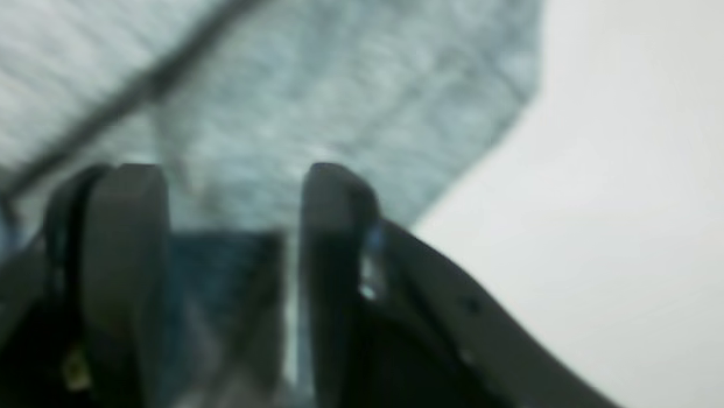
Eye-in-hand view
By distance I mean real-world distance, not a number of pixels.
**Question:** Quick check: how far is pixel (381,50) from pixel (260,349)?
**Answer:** around 0.055m

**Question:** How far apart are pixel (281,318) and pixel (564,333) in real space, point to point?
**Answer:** around 0.057m

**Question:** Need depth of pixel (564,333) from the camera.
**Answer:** around 0.131m

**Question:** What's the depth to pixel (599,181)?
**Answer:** around 0.127m

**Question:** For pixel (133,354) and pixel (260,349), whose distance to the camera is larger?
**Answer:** pixel (260,349)

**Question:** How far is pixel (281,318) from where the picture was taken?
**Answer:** around 0.112m

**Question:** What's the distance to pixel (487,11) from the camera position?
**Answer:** around 0.102m

